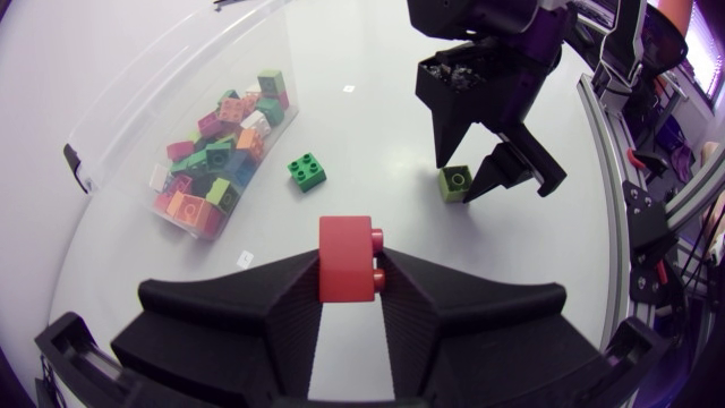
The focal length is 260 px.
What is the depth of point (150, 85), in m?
0.24
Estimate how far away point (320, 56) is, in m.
0.44
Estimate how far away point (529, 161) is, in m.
0.16
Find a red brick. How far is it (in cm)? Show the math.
Pixel: (346, 252)
Edges: (351, 215), (351, 302)
Span in pixels = 302 - 215 = 87 px
Actual span ≈ 3.3 cm
Distance = focal length × actual span / span in pixels = 260 × 3.3 / 87 = 9.9 cm
